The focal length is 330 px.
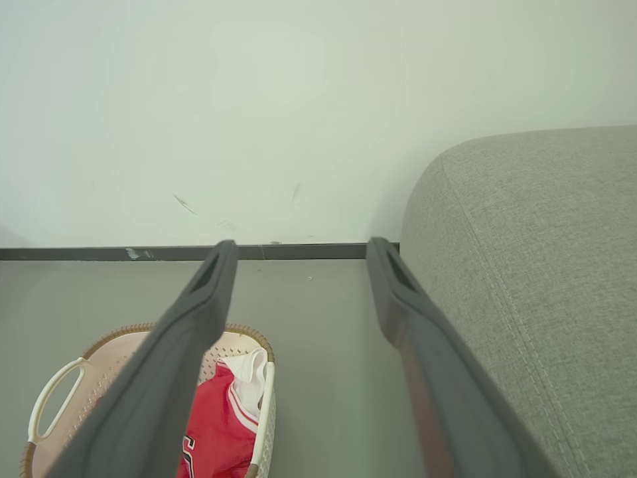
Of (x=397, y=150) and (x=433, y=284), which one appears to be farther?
(x=397, y=150)

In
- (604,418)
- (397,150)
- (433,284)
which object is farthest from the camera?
(397,150)

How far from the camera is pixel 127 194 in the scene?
2.218 ft

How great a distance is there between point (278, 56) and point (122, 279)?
62.2 centimetres

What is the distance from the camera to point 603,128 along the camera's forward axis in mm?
396

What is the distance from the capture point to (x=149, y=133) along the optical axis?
0.58m

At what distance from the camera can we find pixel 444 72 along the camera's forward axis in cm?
48.3

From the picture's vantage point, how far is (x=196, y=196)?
2.184 feet

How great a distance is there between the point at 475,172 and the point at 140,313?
0.67m

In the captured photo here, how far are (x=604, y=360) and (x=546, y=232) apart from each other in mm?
107

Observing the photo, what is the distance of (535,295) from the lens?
24.2 centimetres

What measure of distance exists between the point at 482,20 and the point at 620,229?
330 millimetres

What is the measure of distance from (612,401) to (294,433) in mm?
414

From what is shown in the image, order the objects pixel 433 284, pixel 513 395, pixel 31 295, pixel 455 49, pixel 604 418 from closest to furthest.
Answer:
pixel 604 418
pixel 513 395
pixel 433 284
pixel 455 49
pixel 31 295

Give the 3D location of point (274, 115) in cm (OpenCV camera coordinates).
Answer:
(-7.3, -20.5, 54.3)

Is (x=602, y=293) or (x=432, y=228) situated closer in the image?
(x=602, y=293)

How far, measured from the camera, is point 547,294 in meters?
0.24

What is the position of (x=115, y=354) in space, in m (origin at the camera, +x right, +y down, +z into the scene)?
(-0.308, 0.178, 0.472)

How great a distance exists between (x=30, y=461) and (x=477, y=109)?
0.74 metres

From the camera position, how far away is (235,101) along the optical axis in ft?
1.75

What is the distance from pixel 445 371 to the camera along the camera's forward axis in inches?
2.69

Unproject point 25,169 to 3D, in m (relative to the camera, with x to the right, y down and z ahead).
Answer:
(-0.646, -0.154, 0.653)

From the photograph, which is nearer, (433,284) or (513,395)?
(513,395)
